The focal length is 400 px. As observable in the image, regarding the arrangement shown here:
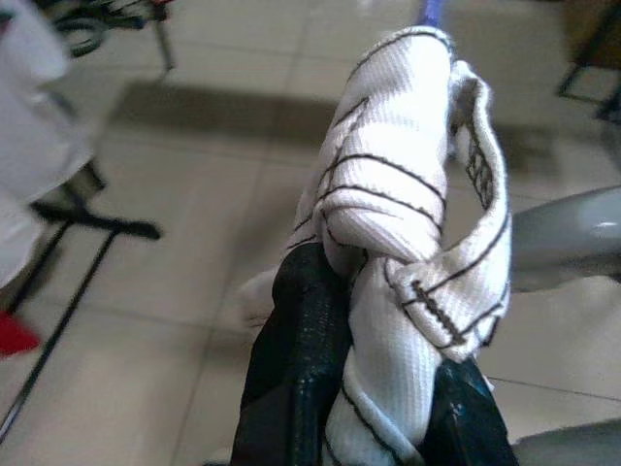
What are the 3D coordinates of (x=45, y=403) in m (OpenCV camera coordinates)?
(-0.561, 0.350, 0.822)

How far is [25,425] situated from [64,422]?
7.6 centimetres

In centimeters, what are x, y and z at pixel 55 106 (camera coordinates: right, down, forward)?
(-49.8, -25.2, 75.6)

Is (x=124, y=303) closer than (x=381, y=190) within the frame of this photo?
No

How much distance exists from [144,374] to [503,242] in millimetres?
930

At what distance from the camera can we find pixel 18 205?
2.328 ft

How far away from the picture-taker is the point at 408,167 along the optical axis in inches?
2.62

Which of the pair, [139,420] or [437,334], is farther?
[139,420]

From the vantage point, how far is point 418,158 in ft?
0.224

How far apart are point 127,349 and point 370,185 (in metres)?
0.940

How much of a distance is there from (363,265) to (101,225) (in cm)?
104.8

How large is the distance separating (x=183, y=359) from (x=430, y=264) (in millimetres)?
897

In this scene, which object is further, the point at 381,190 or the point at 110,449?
the point at 110,449

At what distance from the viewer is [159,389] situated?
0.837m

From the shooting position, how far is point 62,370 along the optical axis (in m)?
0.846

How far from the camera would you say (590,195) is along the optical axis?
0.369 metres

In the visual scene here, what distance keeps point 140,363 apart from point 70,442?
19.1 cm

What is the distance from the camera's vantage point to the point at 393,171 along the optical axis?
0.066m

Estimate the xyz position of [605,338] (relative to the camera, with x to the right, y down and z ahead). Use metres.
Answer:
(0.702, 0.244, 0.938)

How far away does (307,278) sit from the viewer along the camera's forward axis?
0.067 m

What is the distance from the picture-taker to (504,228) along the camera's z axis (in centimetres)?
5.9
